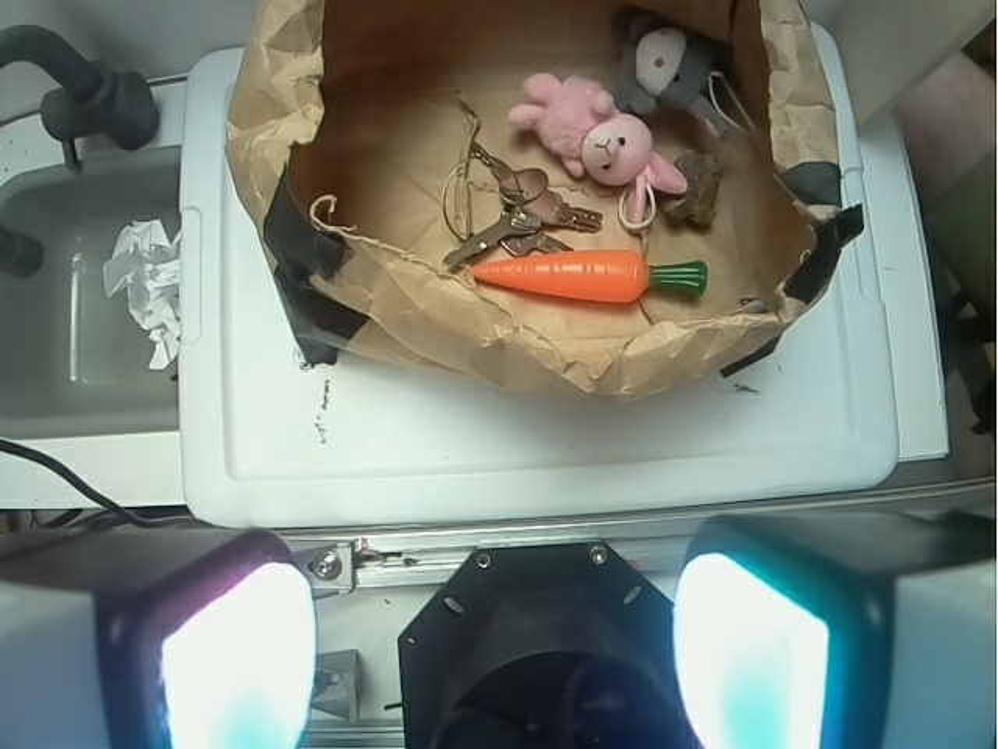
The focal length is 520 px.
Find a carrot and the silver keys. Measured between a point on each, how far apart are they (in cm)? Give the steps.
Carrot: at (569, 280), depth ≈ 28.0 cm
Silver keys: at (515, 223), depth ≈ 29.6 cm
Difference across the image ≈ 4.6 cm
Depth difference = 29.6 − 28.0 = 1.6 cm
Total distance = √(difference across the image² + depth difference²) = √(4.6² + 1.6²) = 4.9 cm
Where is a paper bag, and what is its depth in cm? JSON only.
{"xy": [392, 298], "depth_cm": 18.0}
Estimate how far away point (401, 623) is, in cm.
28.2
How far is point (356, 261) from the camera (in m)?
0.178
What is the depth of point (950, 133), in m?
0.368
